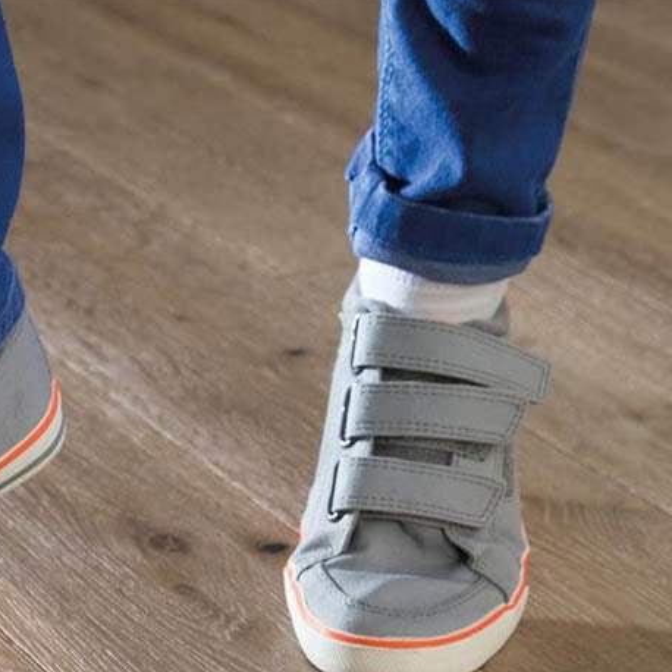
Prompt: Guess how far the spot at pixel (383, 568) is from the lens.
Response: approximately 97 centimeters

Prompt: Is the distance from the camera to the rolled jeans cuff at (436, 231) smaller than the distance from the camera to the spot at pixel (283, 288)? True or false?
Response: true

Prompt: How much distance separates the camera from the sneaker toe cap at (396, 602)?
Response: approximately 96 centimeters

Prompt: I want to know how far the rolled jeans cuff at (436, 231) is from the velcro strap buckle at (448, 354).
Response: approximately 5 centimeters

